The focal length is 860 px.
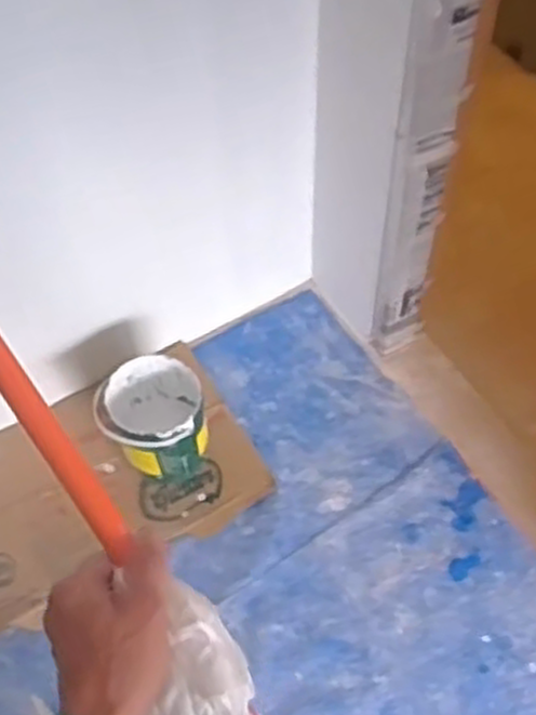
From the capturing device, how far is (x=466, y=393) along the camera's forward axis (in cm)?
182.6

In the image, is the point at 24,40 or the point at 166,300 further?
the point at 166,300

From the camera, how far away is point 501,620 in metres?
1.490

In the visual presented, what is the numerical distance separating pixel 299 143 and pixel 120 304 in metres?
0.466

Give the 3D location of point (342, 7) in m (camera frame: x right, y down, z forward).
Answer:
(0.122, -0.556, 1.463)

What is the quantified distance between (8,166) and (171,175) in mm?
289

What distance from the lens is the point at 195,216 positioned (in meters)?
1.733

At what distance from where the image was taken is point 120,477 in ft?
5.612

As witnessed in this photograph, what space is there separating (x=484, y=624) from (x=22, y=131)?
1162 mm

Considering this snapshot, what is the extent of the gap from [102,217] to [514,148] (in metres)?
1.177

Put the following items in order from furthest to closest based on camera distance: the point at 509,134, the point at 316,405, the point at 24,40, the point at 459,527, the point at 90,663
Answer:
1. the point at 509,134
2. the point at 316,405
3. the point at 459,527
4. the point at 24,40
5. the point at 90,663

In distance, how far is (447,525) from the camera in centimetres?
159.4

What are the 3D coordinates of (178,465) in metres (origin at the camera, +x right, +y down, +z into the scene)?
(-0.167, 0.204, 1.620)

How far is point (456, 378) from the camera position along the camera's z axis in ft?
6.048

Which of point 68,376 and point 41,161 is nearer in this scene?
point 41,161

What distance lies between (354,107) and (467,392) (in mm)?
625

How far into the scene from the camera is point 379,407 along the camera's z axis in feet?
5.794

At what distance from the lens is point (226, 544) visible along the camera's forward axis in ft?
5.077

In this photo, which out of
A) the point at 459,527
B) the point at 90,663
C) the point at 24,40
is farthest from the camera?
the point at 459,527

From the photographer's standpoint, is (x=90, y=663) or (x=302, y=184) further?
(x=302, y=184)

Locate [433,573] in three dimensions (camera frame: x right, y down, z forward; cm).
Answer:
(30.5, 39.7, 153.5)

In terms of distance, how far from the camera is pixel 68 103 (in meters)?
1.531

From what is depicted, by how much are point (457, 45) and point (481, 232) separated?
1098 mm
